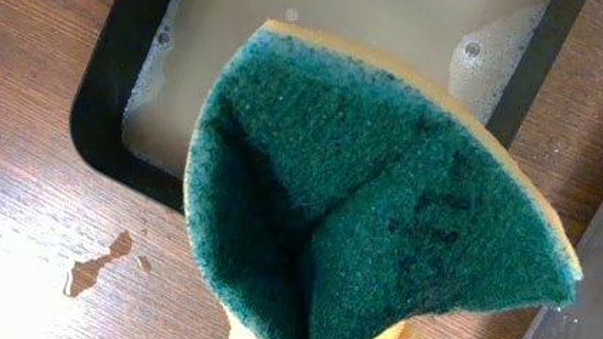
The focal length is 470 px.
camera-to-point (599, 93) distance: 22.3 cm.
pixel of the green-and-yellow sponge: (366, 222)
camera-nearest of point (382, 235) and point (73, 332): Point (382, 235).
